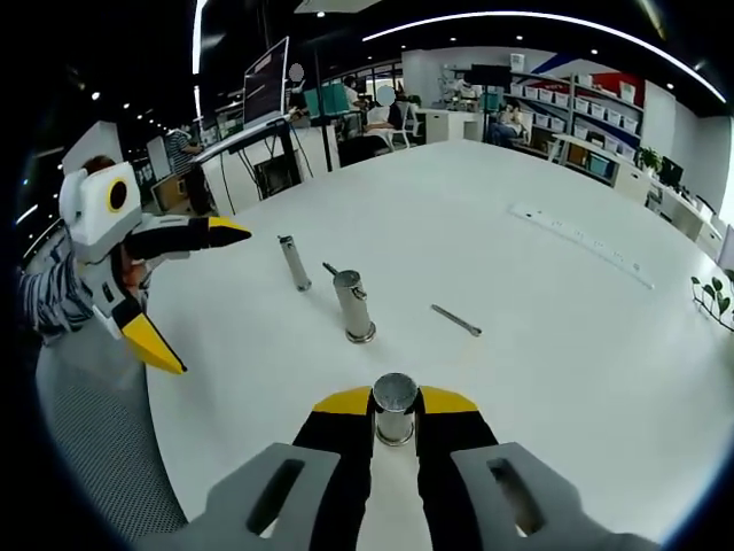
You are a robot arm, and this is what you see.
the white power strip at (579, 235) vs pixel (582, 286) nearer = pixel (582, 286)
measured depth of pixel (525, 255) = 26.9 centimetres
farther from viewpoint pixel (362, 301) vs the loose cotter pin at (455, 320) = the loose cotter pin at (455, 320)
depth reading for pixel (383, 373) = 17.8 centimetres
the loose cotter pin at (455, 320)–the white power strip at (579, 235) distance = 29.9 centimetres
